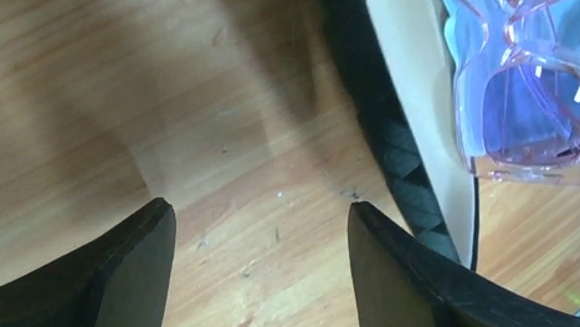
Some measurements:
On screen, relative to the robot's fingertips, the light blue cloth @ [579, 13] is higher.
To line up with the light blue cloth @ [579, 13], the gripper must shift right.
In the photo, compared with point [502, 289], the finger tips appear higher.
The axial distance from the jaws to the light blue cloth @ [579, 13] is 0.05 meters.
